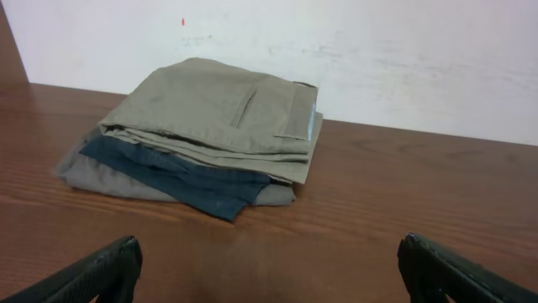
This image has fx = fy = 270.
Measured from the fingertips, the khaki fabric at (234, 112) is 342 millimeters away.
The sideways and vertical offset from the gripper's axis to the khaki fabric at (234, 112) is 57 millimeters left and 58 millimeters down.
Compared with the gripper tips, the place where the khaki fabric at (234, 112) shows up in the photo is higher.
